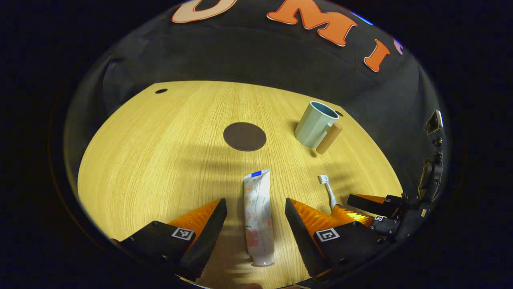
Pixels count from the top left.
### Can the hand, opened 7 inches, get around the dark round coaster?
yes

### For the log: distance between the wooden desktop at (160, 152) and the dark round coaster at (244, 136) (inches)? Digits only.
7.1

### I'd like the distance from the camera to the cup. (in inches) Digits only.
9.7

